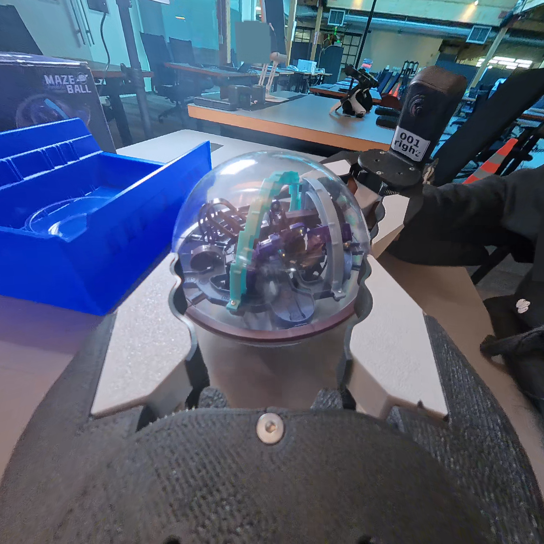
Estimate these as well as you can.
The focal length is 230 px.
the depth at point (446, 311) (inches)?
11.1 inches.
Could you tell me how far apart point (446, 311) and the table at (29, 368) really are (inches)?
16.6 inches.
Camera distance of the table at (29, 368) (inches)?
7.1 inches.
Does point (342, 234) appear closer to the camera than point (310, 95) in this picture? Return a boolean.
True
